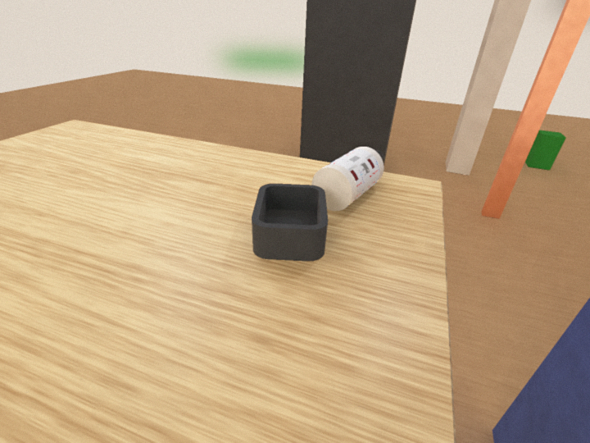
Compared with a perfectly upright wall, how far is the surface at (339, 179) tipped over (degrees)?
0
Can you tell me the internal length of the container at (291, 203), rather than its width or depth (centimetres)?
9.4
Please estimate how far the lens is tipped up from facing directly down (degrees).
57
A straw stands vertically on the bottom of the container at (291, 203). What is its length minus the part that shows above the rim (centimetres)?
3.7
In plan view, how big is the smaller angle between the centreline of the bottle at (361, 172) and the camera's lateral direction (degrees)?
54
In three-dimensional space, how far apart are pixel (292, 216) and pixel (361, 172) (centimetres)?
12.2
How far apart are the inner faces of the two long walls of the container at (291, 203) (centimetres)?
7.2
